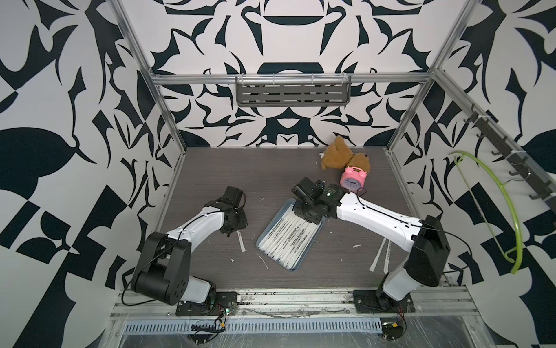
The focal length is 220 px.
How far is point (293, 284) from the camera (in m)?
0.802
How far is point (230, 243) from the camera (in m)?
0.892
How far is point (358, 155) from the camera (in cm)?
106.9
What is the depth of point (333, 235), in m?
0.919
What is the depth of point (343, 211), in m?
0.547
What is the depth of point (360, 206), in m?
0.530
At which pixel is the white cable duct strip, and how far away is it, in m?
(226, 326), 0.715 m
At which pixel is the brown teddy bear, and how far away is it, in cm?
(339, 155), 107.9 cm
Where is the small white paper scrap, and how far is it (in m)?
(263, 261), 0.850 m
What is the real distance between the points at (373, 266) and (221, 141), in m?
0.962
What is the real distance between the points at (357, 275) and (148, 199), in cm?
91.6
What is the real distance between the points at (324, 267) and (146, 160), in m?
0.856
